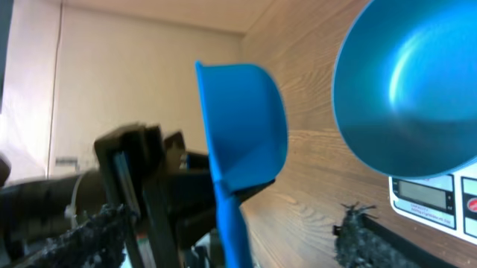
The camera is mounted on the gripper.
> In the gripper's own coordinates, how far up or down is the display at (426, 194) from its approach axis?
The TCP, moving up or down in the gripper's frame to center on the display at (426, 194), needs to go 9.8 centimetres down.
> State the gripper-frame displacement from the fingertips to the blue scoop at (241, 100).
Should be 0.2 centimetres to the right, 3.4 centimetres up and 5.0 centimetres forward.
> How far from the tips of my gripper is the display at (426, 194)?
That's about 26.7 centimetres.
